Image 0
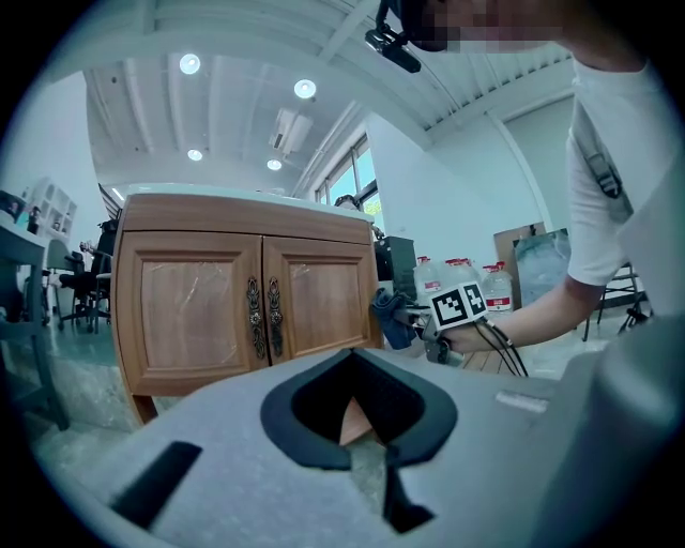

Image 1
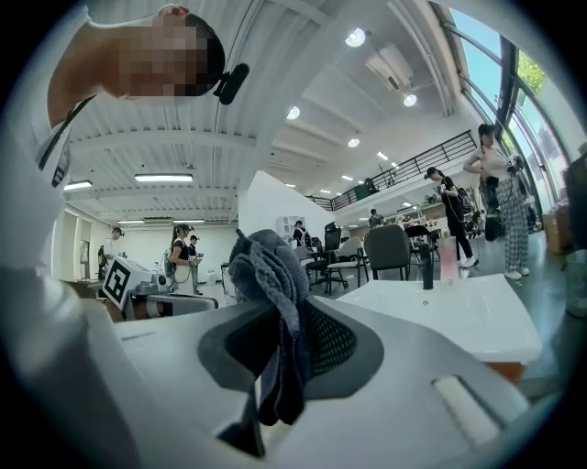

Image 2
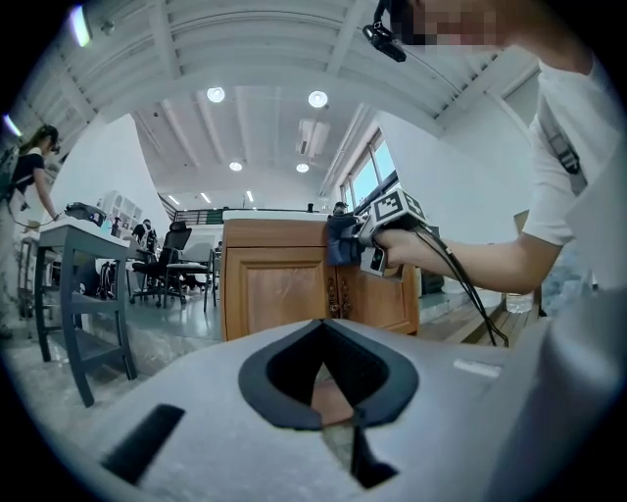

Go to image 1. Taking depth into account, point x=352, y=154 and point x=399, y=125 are 271 cm apart.
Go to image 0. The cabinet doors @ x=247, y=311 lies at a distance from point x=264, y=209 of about 20 cm.
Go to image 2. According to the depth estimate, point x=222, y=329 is 29 cm from the camera.
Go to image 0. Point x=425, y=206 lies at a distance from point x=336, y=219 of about 248 cm.
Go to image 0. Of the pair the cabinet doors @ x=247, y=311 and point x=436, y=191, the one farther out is point x=436, y=191.
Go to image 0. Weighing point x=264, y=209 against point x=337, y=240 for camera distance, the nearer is point x=264, y=209.
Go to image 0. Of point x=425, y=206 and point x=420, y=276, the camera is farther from point x=425, y=206.
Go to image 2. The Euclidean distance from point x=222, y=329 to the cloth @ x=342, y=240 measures 36 cm.
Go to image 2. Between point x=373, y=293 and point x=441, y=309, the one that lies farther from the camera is point x=441, y=309.
